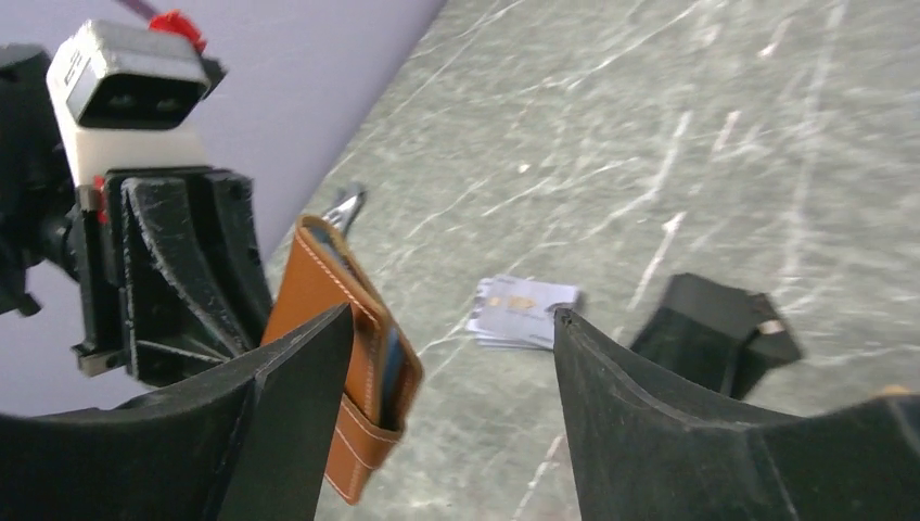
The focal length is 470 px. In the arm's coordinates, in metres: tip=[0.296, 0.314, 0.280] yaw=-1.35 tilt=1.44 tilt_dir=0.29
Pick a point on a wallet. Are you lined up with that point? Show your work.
Wallet: at (323, 282)
Spot straight below the gripper: (639, 450)
Offset right in the picture: about -0.043 m
Offset up in the picture: about 0.017 m
Picture right, in the arm's axes = (cos(yaw), sin(yaw)) = (cos(-1.35), sin(-1.35)) = (0.219, -0.976)
Picture up, in the arm's axes = (-sin(yaw), cos(yaw)) = (0.976, 0.219)
Move = offset right * picture right + offset up * picture up = -0.043 * (0.219, -0.976) + 0.017 * (0.976, 0.219) = (0.007, 0.046) m
Goal = tip + move = (0.296, 0.314) + (0.007, 0.046) = (0.303, 0.360) m
Length of the move = sqrt(0.007^2 + 0.046^2) = 0.047 m
Lined up (within 0.02 m)? 0.047 >= 0.02, so no
